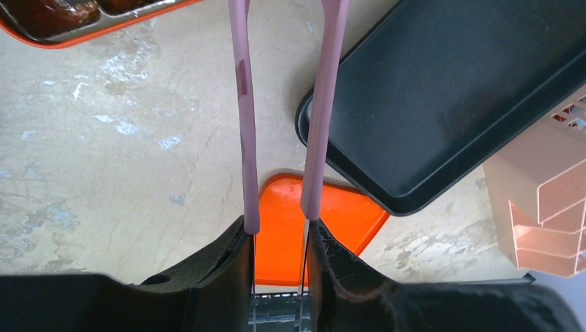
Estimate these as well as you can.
(1) If you measured from the camera, would the point at x=337, y=33 or the point at x=298, y=19 be closer? Tell me briefly.
Solution: The point at x=337, y=33, it seems.
(2) Is the point at x=28, y=113 at a shallower depth than the point at x=420, y=223?
Solution: yes
(3) Distance from camera to the point at x=306, y=66: does it exceed 20 inches?
Solution: no
(4) is the point at x=315, y=28 further away than 20 inches from cam
Solution: no
